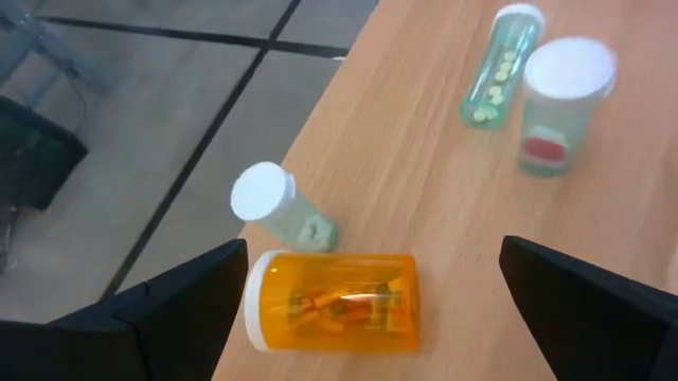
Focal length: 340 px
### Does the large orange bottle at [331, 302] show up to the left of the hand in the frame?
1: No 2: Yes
2

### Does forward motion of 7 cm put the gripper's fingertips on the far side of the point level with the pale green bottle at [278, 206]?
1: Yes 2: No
1

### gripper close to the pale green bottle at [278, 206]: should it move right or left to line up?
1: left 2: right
1

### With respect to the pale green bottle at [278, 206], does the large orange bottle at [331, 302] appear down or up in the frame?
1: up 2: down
2

